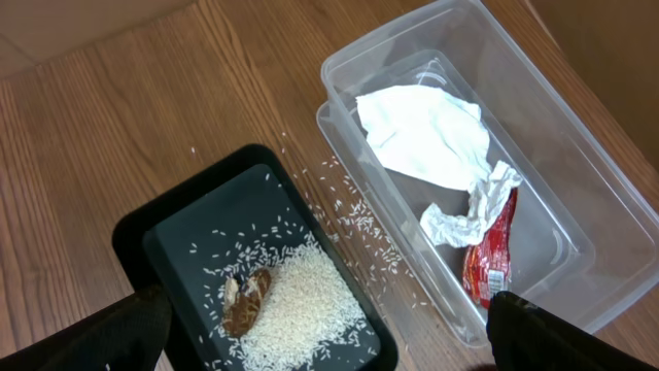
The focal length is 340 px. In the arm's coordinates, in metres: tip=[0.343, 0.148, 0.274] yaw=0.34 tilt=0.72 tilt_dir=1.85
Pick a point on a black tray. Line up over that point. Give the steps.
Black tray: pixel (200, 215)
Where the gripper would land: (315, 283)
Gap right in the image ≈ -0.132 m
Gap up in the image ≈ 0.073 m
Image right, in the arm's axes = (cos(yaw), sin(yaw)) = (cos(0.34), sin(0.34)) = (0.943, 0.333)
Image up, in the arm's axes = (-sin(yaw), cos(yaw)) = (-0.333, 0.943)
Move = gap right × image right + gap up × image up = -0.132 × (0.943, 0.333) + 0.073 × (-0.333, 0.943) = (-0.149, 0.025) m
Goal = tip + move = (0.343, 0.148) + (-0.149, 0.025) = (0.194, 0.173) m
Length of the move = √((-0.149)² + 0.025²) = 0.151 m
Already lined up (within 0.02 m)? 0.151 ≥ 0.02, so no
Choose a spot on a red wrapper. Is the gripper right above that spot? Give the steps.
Red wrapper: pixel (486, 269)
Where the gripper would land: (315, 283)
Gap right in the image ≈ 0.183 m
Gap up in the image ≈ 0.017 m
Image right, in the arm's axes = (cos(yaw), sin(yaw)) = (cos(0.34), sin(0.34)) = (0.943, 0.333)
Image up, in the arm's axes = (-sin(yaw), cos(yaw)) = (-0.333, 0.943)
Move = gap right × image right + gap up × image up = 0.183 × (0.943, 0.333) + 0.017 × (-0.333, 0.943) = (0.167, 0.077) m
Goal = tip + move = (0.343, 0.148) + (0.167, 0.077) = (0.510, 0.225) m
Length of the move = √(0.167² + 0.077²) = 0.184 m
Lined up (within 0.02 m)? 0.184 ≥ 0.02, so no
